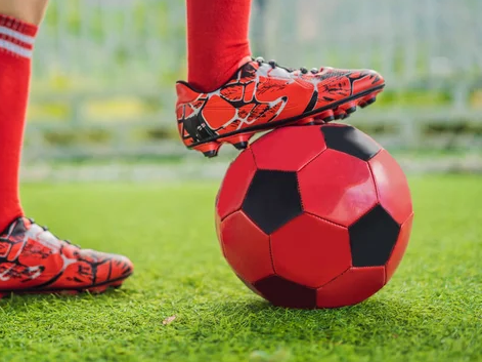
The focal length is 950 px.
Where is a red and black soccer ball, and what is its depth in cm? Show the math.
Position in the image: (314, 216)
Edges: (216, 223), (412, 210)
Apparent size = sqrt((412 - 216)**2 + (223 - 210)**2) = 196 px
Actual size ~ 21.3 cm
Depth = focal length * actual size / apparent size = 950 * 21.3 / 196 = 103.2 cm
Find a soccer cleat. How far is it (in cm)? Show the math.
Position in the image: (270, 103)
Edges: (178, 121), (383, 80)
Apparent size = sqrt((383 - 178)**2 + (121 - 80)**2) = 209 px
Actual size ~ 23.7 cm
Depth = focal length * actual size / apparent size = 950 * 23.7 / 209 = 107.7 cm
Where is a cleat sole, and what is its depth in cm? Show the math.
Position in the image: (307, 119)
Edges: (188, 148), (383, 88)
Apparent size = sqrt((383 - 188)**2 + (148 - 88)**2) = 204 px
Actual size ~ 23.1 cm
Depth = focal length * actual size / apparent size = 950 * 23.1 / 204 = 107.6 cm
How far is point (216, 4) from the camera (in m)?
1.079
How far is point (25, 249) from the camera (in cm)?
114.3
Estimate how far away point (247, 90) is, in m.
1.076
